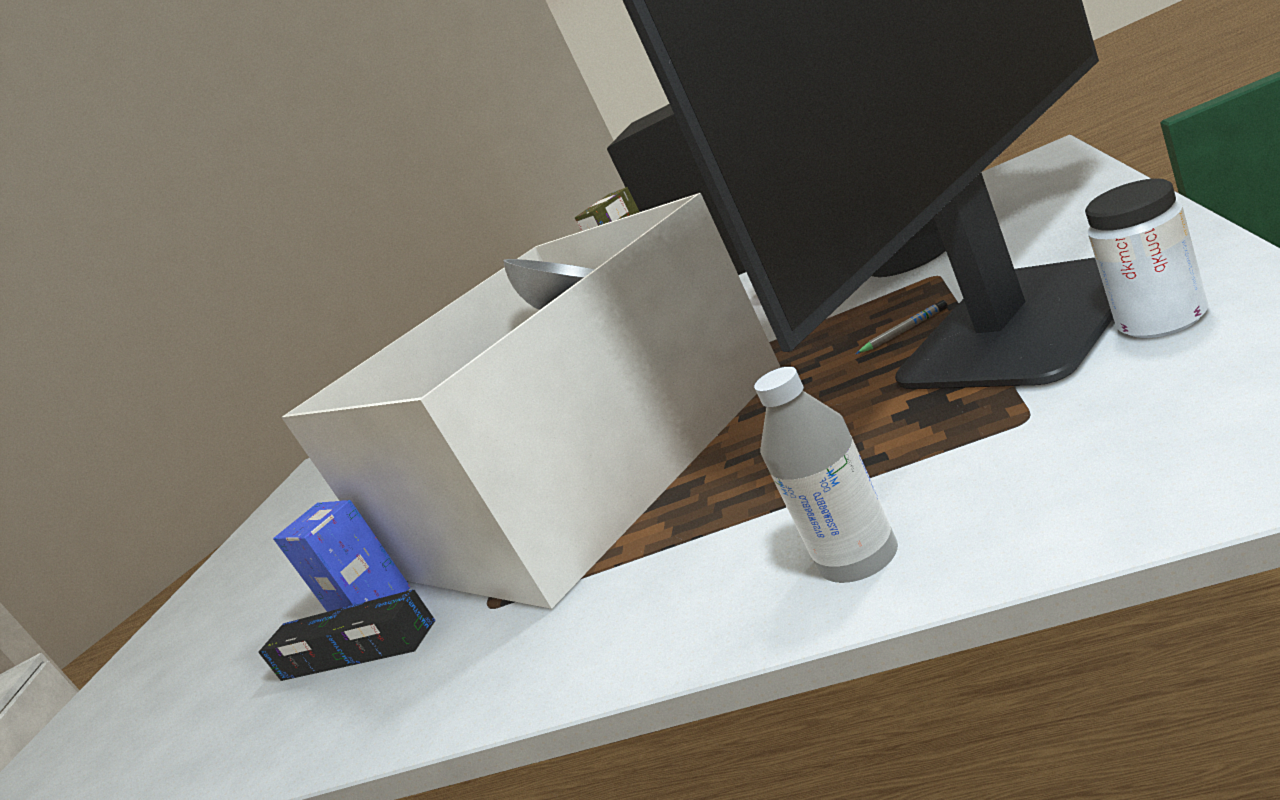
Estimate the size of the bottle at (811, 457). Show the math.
Physical size: about 16.0 cm
Opposite edges: (771, 371), (867, 576)
Size in pixels = sqrt((867 - 771)^2 + (576 - 371)^2) = 226 px
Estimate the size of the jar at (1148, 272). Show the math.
Physical size: about 12.3 cm
Opposite edges: (1126, 184), (1165, 335)
Size in pixels = sqrt((1165 - 1126)^2 + (335 - 184)^2) = 156 px
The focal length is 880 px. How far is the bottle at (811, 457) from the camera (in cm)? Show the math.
Depth = focal length * physical size / size in pixels = 880 * 16.0 / 226 = 62.3 cm
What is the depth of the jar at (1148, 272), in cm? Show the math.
Depth = focal length * physical size / size in pixels = 880 * 12.3 / 156 = 69.4 cm
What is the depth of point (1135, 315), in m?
0.708
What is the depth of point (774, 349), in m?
1.070
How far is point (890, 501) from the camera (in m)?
0.685
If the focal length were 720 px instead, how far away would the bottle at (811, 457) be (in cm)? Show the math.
Depth = focal length * physical size / size in pixels = 720 * 16.0 / 226 = 51.0 cm
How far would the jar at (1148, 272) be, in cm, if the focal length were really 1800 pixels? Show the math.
Depth = focal length * physical size / size in pixels = 1800 * 12.3 / 156 = 141.9 cm
